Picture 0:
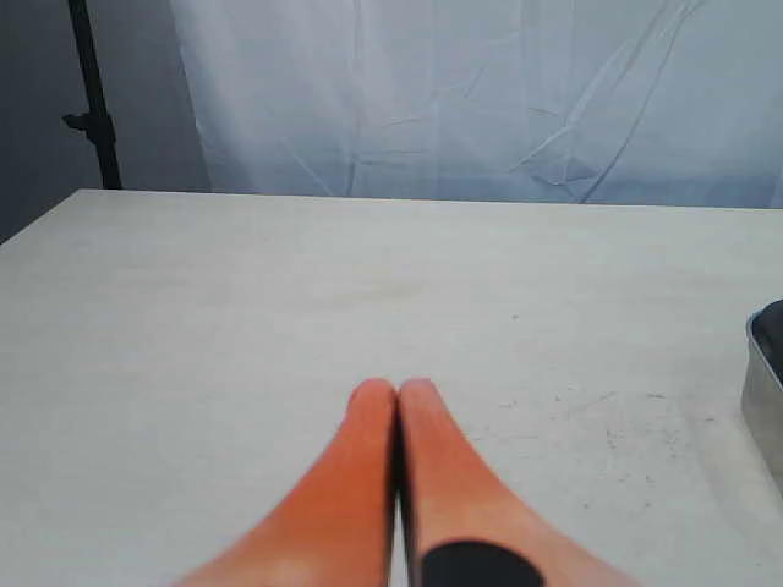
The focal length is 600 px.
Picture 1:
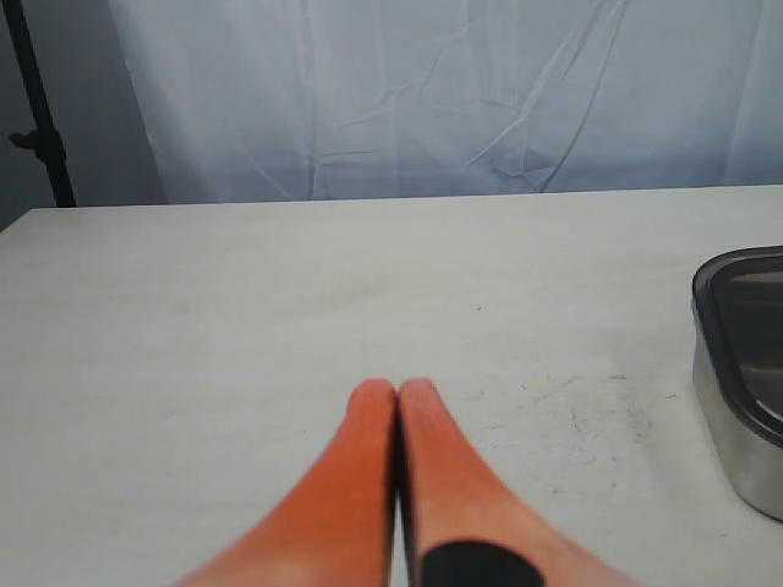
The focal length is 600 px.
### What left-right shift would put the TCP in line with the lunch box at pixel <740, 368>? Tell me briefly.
Should be 18.1 cm right.

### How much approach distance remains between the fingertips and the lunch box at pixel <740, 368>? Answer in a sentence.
I'd say 17.8 cm.

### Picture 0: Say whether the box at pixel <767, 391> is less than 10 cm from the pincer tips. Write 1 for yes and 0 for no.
0

